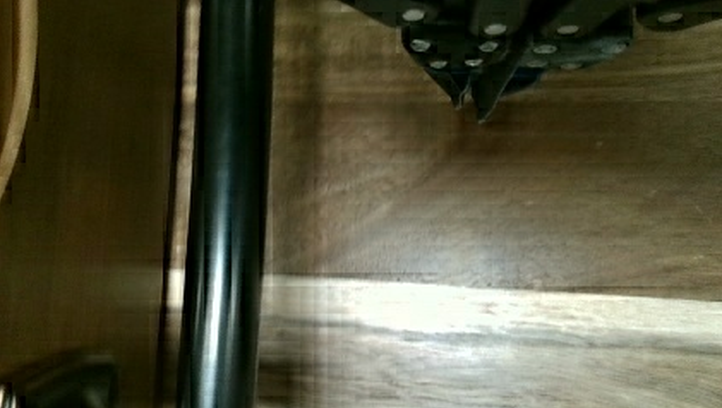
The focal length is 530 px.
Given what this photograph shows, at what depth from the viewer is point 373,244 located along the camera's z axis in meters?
0.212

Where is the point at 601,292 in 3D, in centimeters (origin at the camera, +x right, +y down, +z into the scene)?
(8.9, 3.3, 19.6)

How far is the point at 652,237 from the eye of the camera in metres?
0.194

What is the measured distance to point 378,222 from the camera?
21.2 cm

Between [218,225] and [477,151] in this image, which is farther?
[477,151]

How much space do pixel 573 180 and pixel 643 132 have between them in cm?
3.1

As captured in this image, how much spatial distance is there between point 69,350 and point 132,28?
0.115m

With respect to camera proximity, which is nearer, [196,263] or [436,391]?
[196,263]

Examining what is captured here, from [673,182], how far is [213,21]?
170 mm

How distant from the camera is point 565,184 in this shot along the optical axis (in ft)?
0.660

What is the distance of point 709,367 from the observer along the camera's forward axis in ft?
0.616

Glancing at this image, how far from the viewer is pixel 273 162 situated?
8.72 inches

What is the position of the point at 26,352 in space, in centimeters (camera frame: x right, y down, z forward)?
(-9.3, 4.1, 14.9)

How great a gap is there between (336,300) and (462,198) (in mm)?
65

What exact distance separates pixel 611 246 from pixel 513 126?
0.058 metres

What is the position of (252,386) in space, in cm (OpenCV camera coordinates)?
(-3.1, 5.2, 15.3)

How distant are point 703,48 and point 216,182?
0.600 ft

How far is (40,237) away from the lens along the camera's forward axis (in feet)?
0.501

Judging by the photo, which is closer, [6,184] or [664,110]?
[6,184]

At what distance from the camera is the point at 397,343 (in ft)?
0.680

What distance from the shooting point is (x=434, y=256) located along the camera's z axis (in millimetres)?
207
